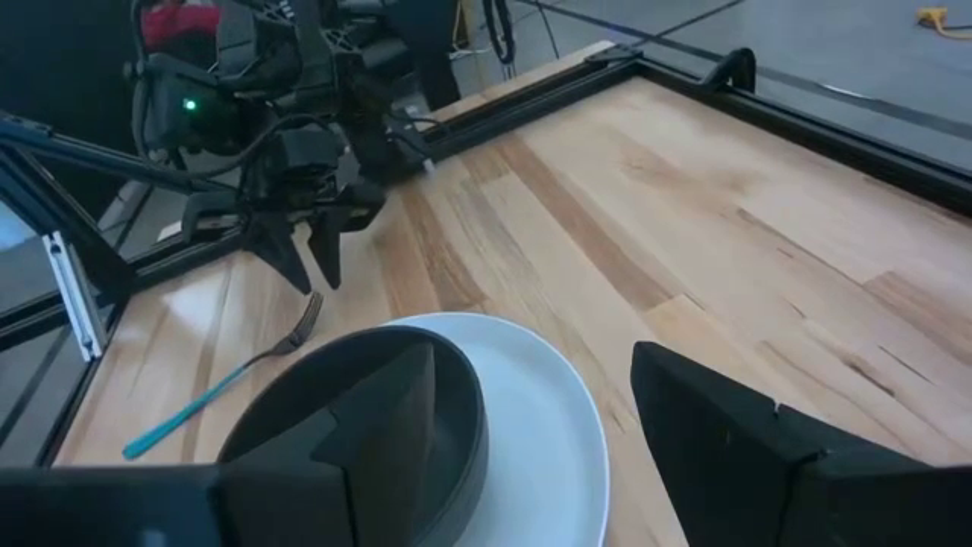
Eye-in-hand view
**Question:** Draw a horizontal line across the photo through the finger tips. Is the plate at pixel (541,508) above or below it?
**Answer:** Below

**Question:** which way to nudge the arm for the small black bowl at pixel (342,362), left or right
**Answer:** left

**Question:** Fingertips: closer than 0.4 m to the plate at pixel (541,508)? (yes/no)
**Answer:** Yes

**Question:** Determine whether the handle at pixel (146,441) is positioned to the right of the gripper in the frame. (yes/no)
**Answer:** No

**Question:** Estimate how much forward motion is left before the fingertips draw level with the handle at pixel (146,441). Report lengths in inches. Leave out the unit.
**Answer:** 9.4

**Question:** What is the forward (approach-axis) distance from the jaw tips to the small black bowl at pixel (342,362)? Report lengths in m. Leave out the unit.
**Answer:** 0.173

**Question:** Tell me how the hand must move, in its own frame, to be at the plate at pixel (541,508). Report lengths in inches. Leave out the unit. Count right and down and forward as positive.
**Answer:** [0.7, 6.3, 4.5]

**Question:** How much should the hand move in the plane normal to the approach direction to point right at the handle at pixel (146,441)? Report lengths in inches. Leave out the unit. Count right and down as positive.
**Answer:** [-11.6, 8.5]

